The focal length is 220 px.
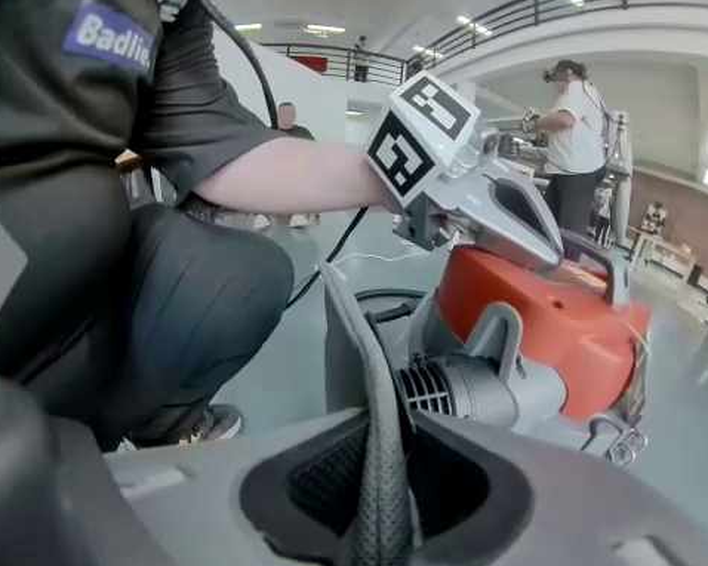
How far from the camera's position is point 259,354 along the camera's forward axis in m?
0.678

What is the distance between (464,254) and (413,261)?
1.175m

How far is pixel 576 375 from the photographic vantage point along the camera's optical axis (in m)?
0.102

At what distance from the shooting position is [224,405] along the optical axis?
50.4 centimetres

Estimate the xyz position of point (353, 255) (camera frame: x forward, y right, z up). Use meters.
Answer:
(1.426, -0.006, 0.173)

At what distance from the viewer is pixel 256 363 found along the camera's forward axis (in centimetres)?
64.6

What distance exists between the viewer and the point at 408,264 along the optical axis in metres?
1.290

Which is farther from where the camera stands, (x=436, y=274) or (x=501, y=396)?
(x=436, y=274)

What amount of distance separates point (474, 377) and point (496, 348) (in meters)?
0.024

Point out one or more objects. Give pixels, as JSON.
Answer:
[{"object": "mesh fabric", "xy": [378, 510]}]

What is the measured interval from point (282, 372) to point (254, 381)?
0.083 m

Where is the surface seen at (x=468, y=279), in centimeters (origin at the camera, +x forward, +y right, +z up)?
(17.6, 9.8, 0.4)

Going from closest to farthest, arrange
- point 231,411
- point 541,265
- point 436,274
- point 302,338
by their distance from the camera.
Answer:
point 541,265, point 231,411, point 302,338, point 436,274

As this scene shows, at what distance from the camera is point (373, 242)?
168.3cm

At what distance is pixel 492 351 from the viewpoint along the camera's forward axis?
0.122m

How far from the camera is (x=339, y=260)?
4.485ft

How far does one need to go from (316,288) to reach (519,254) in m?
0.932

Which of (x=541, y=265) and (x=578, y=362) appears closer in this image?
(x=578, y=362)
